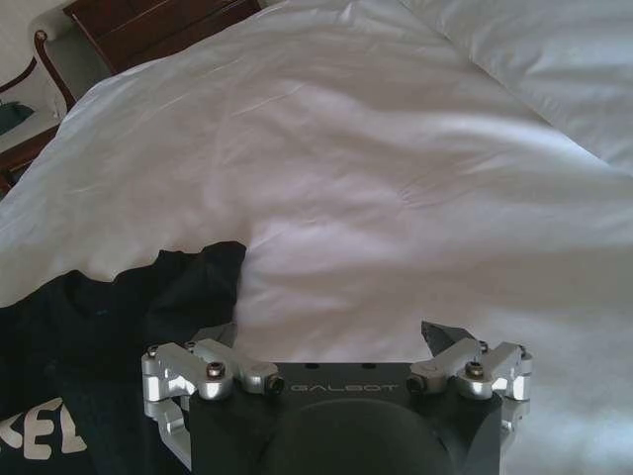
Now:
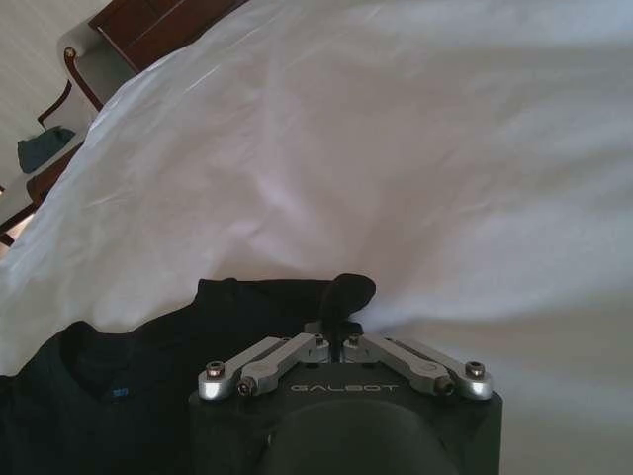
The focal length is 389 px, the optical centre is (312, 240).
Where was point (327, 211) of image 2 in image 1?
[241, 217]
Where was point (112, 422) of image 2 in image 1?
[96, 329]
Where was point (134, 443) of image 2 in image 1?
[111, 339]
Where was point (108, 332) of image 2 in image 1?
[96, 279]
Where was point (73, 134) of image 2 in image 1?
[32, 111]
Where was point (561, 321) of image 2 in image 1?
[325, 276]
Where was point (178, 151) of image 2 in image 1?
[149, 161]
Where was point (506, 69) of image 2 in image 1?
[350, 149]
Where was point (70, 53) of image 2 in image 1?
[41, 36]
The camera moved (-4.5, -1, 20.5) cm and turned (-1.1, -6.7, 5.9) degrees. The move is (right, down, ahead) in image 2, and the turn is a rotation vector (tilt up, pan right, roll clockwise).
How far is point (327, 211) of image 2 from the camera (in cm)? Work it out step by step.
Match in image 1: (241, 217)
Lens distortion: small
With the camera's turn undone = (241, 217) rotated by (1.1, 6.7, -5.9) degrees = (285, 215)
Disparity in x = 285 - 327 = -42 px
Pixels from centre = 285 - 312 = -27 px
Depth = (focal length × move right - pixels from centre × move ahead) / disparity = (389 × (-4.5) - (-27) × 20.5) / (-42) = (-1750.5 - (-553.5)) / (-42) = -1197 / (-42) = 28.5 cm
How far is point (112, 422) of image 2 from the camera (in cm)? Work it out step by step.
Match in image 1: (96, 329)
Lens distortion: small
With the camera's turn undone = (96, 329) rotated by (1.1, 6.7, -5.9) degrees = (162, 335)
Disparity in y = 335 - 422 = -87 px
Pixels from centre = 335 - 240 = 95 px
Depth = (focal length × move down - pixels from centre × move ahead) / disparity = (389 × (-1) - 95 × 20.5) / (-87) = (-389 - 1947.5) / (-87) = -2336.5 / (-87) = 26.9 cm
